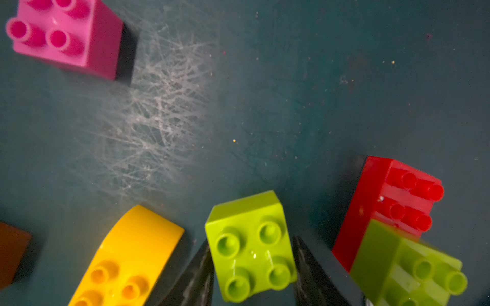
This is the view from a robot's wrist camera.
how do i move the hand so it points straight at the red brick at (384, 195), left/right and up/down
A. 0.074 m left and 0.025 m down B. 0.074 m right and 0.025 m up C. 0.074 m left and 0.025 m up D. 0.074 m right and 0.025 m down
B
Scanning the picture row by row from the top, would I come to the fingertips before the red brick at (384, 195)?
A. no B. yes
A
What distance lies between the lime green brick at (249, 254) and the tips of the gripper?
0.024 m
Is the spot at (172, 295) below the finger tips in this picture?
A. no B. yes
B
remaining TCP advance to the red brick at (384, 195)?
0.012 m
